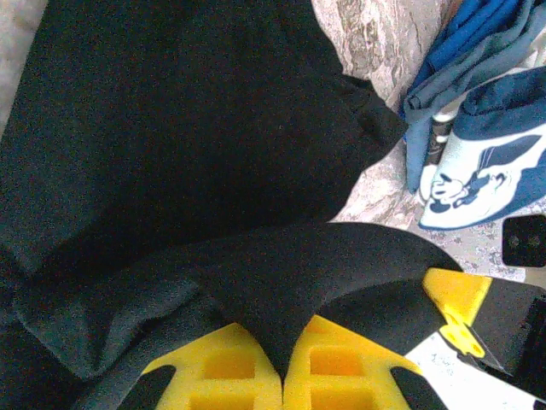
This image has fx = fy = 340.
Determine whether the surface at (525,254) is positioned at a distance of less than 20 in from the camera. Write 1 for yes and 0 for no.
1
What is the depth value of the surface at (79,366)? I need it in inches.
approx. 6.0 in
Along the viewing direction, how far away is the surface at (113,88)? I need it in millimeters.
approx. 144 mm
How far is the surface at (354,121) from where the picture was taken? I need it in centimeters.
approx. 26.9 cm
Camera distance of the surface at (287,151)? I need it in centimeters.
approx. 23.3 cm
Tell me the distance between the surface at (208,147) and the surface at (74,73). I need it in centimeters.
approx. 7.9 cm
